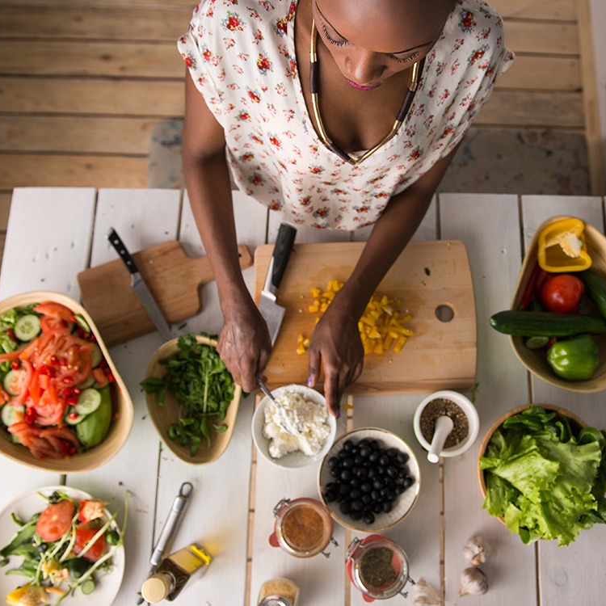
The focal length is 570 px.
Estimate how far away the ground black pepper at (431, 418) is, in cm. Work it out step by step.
Edges: (443, 398), (443, 448)
Real span ≈ 11.9 cm
Apparent span = 448 - 398 = 50 px
Distance from the camera = focal length · real span / apparent span = 570 · 11.9 / 50 = 135.7 cm
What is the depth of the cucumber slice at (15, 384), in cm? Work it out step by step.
Edges: (14, 369), (14, 395)
Real span ≈ 5.8 cm
Apparent span = 395 - 369 = 26 px
Distance from the camera = focal length · real span / apparent span = 570 · 5.8 / 26 = 127.2 cm
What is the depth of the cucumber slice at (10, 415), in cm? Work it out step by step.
Edges: (10, 403), (10, 426)
Real span ≈ 5.2 cm
Apparent span = 426 - 403 = 23 px
Distance from the camera = focal length · real span / apparent span = 570 · 5.2 / 23 = 128.9 cm
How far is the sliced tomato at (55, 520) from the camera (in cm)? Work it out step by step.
Edges: (55, 502), (55, 541)
Real span ≈ 8.6 cm
Apparent span = 541 - 502 = 39 px
Distance from the camera = focal length · real span / apparent span = 570 · 8.6 / 39 = 125.7 cm
